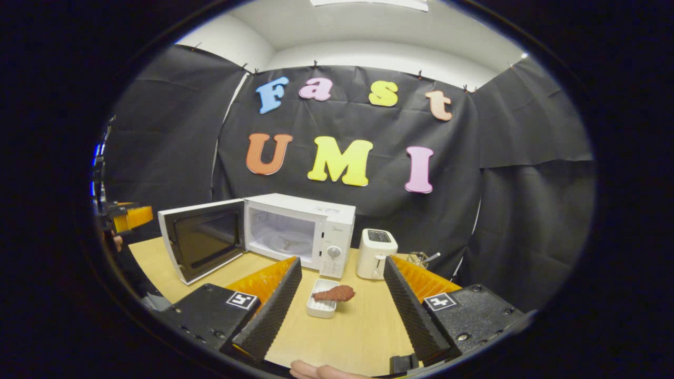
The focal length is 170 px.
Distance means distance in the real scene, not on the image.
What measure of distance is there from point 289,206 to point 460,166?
3.343ft

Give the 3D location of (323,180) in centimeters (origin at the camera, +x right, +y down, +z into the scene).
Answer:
(-9.2, -8.8, 99.5)

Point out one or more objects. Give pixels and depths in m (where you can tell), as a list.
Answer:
- small white dish (319, 308): 0.337 m
- microwave (295, 234): 0.811 m
- tabletop (347, 331)

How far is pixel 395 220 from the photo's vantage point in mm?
928

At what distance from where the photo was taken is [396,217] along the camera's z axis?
927mm

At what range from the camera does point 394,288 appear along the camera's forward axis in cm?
10.4

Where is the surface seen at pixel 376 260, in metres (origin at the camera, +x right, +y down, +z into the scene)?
(0.132, 0.271, 0.543)

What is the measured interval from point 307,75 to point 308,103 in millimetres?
333

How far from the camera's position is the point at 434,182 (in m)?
0.890

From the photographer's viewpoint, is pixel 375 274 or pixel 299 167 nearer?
pixel 375 274

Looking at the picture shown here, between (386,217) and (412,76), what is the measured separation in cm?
124.0

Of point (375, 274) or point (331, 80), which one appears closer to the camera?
point (375, 274)

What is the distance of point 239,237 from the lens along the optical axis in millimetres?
551

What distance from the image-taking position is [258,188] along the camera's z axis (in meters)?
1.031

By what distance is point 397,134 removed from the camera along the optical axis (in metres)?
0.937

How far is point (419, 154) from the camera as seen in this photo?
90.9 centimetres

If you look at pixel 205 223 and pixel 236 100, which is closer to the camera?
pixel 205 223

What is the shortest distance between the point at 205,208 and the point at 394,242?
2.159 feet
